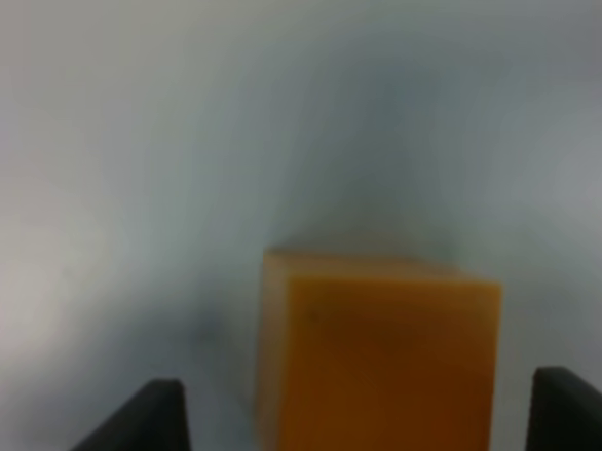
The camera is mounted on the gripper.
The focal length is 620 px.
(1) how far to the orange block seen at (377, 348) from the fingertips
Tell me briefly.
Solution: Straight-line range from the fingertips to the orange block seen at (377, 348): 1.0in.
